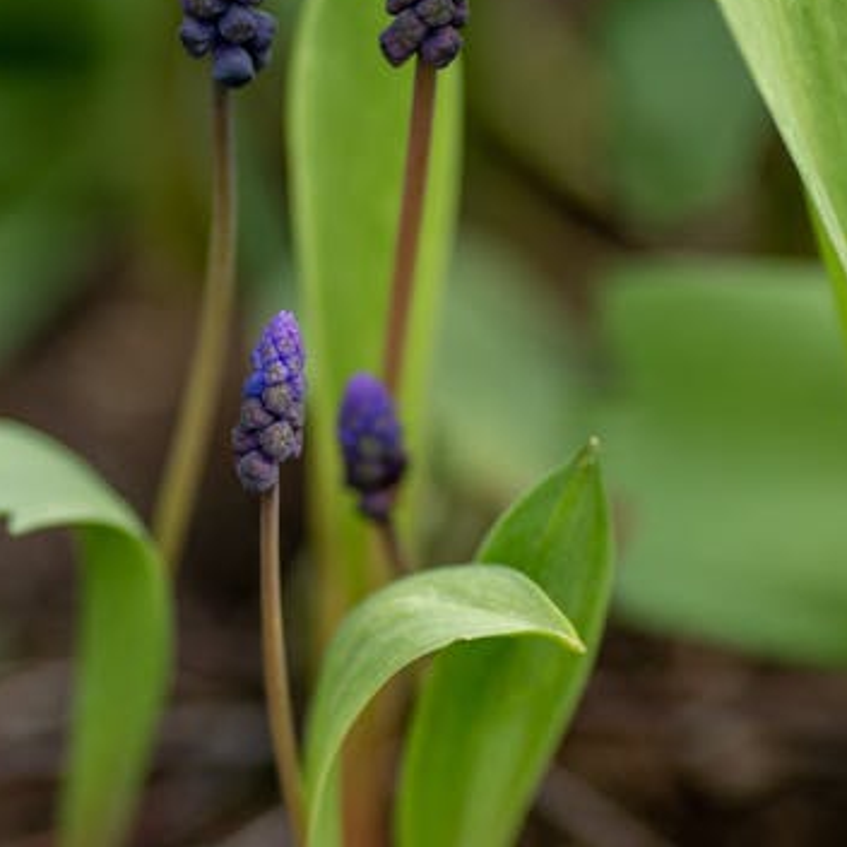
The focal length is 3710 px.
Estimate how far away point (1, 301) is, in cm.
67.9
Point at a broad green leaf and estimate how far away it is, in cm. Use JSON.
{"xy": [362, 210], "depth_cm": 42.2}
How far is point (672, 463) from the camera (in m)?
0.489
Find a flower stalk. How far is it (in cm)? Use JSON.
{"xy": [232, 66], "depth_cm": 39.2}
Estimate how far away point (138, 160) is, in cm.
67.7
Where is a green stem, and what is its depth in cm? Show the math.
Location: (208, 347)
Endpoints: (174, 569), (227, 92)
Span in the image = sqrt((227 - 174)^2 + (569 - 92)^2) = 480 px
Physical span ≈ 5.6 cm
Depth = focal length * physical span / span in the image = 3710 * 5.6 / 480 = 43.3 cm
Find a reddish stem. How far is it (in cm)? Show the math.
Location: (410, 224)
Endpoints: (391, 393), (427, 66)
Span in the image = sqrt((427 - 391)^2 + (393 - 66)^2) = 329 px
Physical span ≈ 3.6 cm
Depth = focal length * physical span / span in the image = 3710 * 3.6 / 329 = 40.6 cm
